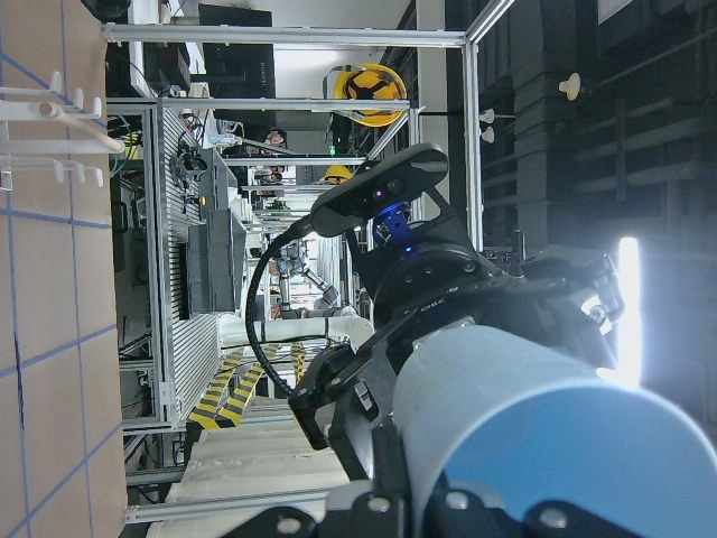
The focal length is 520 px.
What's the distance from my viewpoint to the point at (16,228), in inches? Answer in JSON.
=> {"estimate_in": 32.0}
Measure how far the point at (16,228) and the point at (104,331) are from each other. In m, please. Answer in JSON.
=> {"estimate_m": 0.424}
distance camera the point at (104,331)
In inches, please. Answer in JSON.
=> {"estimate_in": 46.6}
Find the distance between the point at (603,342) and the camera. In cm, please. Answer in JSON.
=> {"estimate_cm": 20.5}
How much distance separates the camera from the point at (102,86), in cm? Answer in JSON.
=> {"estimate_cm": 121.6}
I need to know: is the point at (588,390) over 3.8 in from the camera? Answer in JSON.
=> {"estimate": true}
